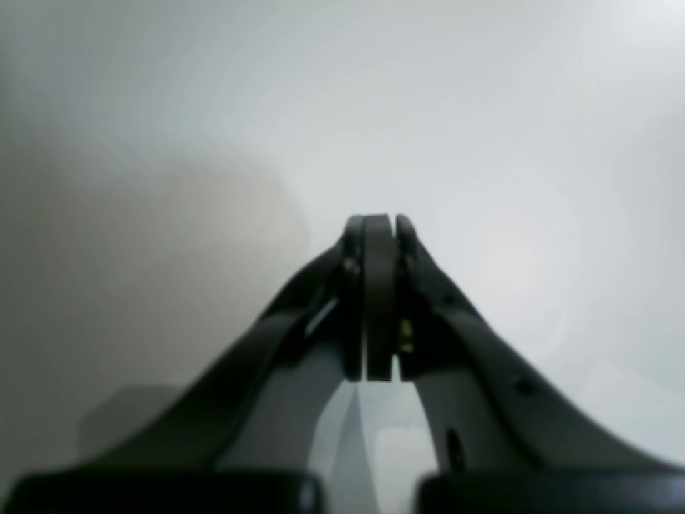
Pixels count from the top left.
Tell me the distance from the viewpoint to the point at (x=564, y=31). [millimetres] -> ~165 mm
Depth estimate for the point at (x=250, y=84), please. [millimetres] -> ~179 mm
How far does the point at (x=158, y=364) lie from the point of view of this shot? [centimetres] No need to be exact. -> ~15 cm
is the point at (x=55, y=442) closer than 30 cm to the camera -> yes
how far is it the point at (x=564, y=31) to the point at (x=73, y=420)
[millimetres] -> ~258 mm
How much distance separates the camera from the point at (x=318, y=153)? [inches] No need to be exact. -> ~7 in
